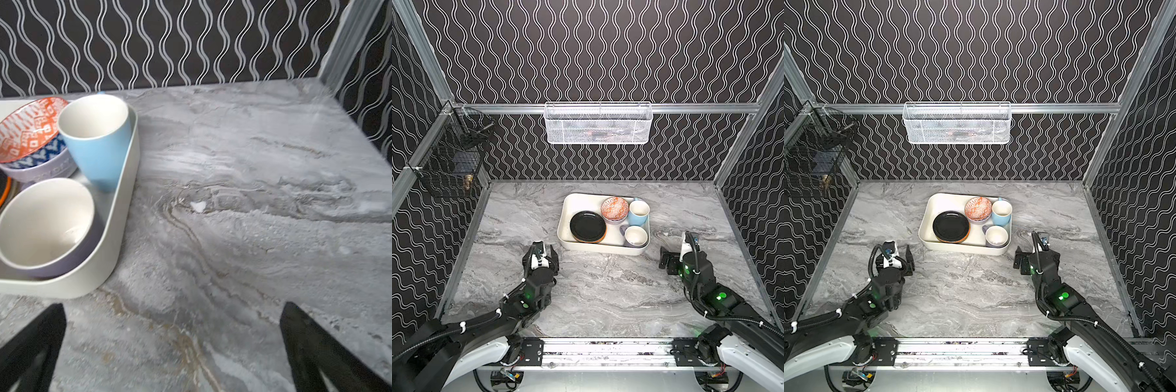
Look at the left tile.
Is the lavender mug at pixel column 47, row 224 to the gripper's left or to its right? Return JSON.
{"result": "left"}
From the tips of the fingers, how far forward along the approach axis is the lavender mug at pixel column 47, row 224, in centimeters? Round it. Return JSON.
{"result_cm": 15}
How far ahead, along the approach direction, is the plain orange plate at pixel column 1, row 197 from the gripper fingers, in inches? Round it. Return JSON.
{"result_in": 8}
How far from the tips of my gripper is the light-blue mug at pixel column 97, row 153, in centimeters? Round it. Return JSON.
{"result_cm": 20}
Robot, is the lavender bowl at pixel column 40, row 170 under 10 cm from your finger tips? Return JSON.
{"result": false}
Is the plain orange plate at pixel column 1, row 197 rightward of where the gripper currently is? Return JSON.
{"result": false}
